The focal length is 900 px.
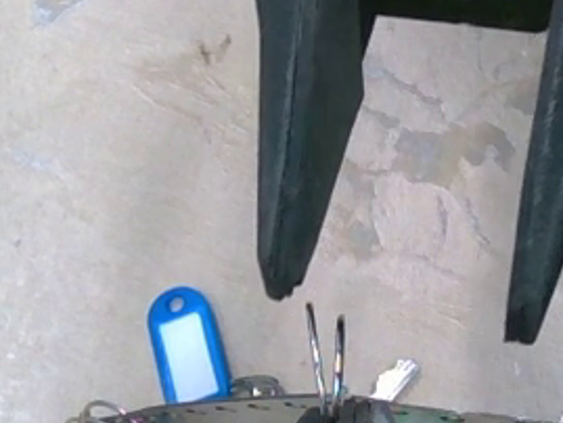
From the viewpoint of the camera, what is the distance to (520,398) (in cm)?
29.8

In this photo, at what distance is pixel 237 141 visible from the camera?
1.163 feet

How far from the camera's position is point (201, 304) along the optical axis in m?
0.31

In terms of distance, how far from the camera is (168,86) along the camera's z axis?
369 mm

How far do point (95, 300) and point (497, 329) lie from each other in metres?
0.14

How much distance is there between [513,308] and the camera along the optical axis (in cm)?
13.3

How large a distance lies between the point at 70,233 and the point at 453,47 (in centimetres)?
17.2

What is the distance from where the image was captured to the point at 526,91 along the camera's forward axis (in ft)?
1.20

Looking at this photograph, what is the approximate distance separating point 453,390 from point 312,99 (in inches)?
7.22

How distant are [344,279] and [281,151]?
0.611 feet

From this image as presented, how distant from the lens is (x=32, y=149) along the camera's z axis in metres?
0.35

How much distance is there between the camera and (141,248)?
13.04 inches

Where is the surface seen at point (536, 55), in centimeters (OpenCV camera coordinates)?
(10.9, -6.6, 37.5)

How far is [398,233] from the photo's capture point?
1.091 ft

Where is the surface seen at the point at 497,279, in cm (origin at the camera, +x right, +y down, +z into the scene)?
(7.9, 2.5, 32.1)

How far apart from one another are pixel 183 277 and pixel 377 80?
4.54 inches

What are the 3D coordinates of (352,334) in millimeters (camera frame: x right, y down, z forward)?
(26, 43, 312)

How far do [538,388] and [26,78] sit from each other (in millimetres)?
230
